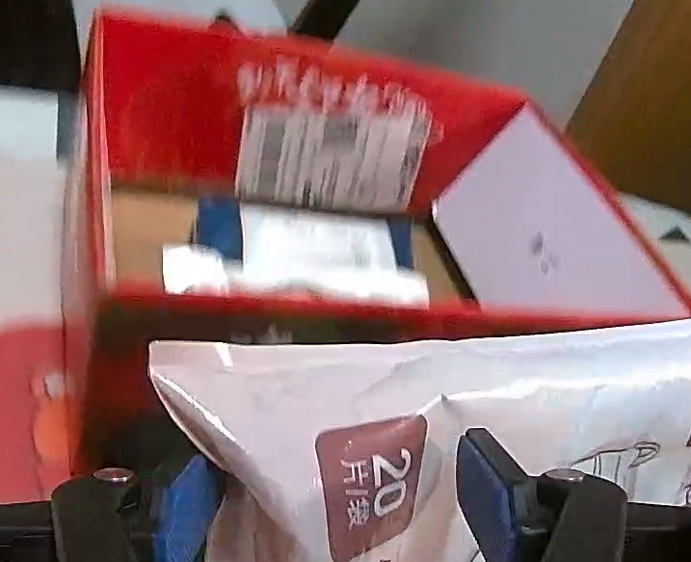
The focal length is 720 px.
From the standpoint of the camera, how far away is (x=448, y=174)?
0.510 metres

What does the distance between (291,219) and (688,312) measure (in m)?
0.223

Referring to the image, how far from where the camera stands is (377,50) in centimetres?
134.4

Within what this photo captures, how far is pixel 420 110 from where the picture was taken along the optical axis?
466 millimetres

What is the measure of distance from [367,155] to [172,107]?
13.6 centimetres

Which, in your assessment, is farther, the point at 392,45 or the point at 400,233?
the point at 392,45

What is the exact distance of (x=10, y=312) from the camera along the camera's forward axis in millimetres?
349

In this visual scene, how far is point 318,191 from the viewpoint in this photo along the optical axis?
0.485 m

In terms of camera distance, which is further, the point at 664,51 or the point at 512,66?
the point at 512,66

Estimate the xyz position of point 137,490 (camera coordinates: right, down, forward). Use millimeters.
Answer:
(-29, 29, 96)

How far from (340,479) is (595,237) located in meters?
0.319

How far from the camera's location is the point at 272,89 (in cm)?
42.6

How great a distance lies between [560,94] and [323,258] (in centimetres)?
65.5

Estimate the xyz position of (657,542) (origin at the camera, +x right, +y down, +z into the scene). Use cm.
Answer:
(4.3, 3.6, 8.7)

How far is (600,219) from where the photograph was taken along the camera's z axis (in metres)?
0.414

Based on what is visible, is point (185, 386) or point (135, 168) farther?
point (135, 168)

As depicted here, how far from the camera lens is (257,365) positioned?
13.9cm
